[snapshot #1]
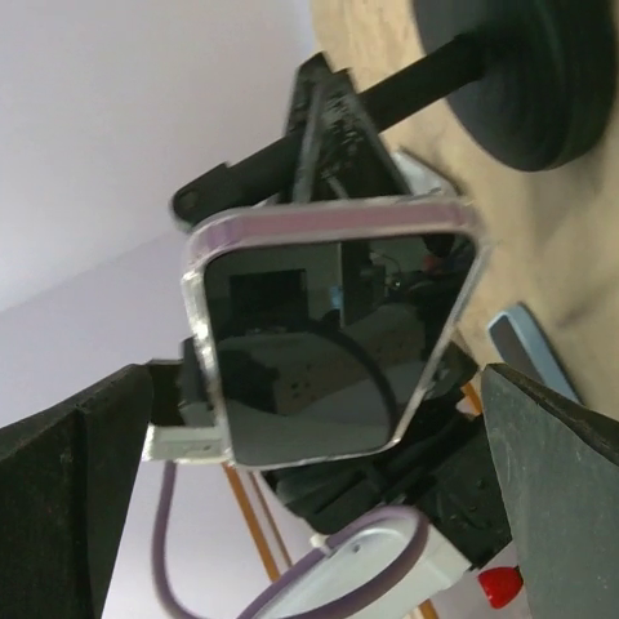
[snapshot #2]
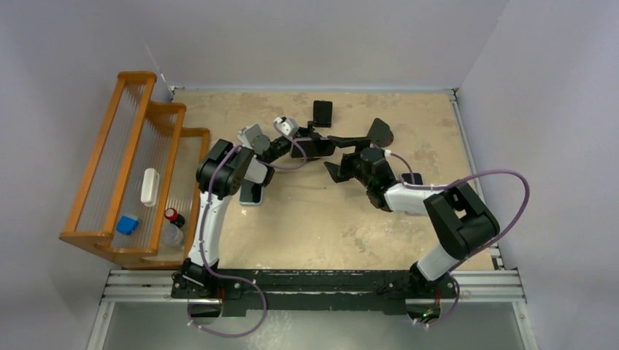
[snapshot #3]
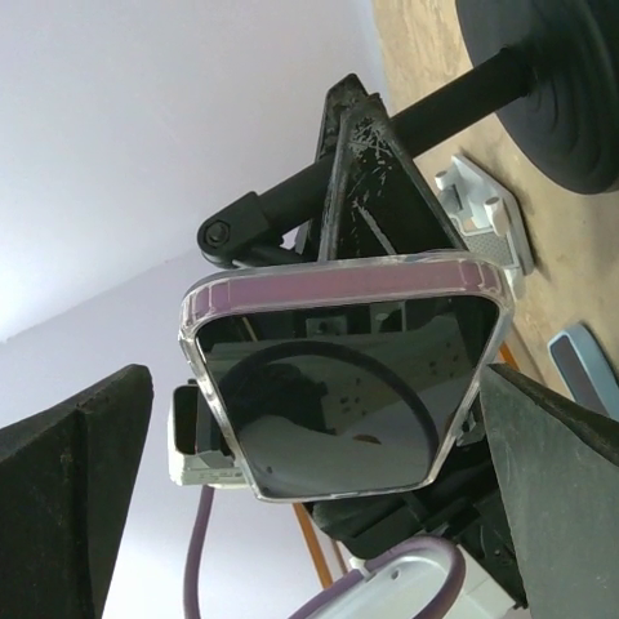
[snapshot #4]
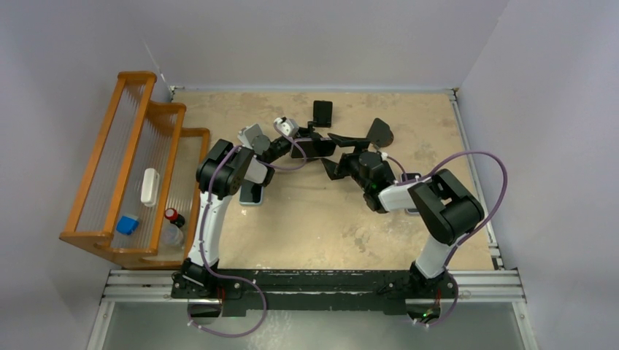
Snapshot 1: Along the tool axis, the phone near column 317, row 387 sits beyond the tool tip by 0.6 inches.
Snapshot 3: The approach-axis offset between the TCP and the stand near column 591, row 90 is 3.2 inches.
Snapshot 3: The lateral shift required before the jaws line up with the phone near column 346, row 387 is 0.3 inches right.
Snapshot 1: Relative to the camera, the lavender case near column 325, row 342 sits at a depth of 6.3 inches.
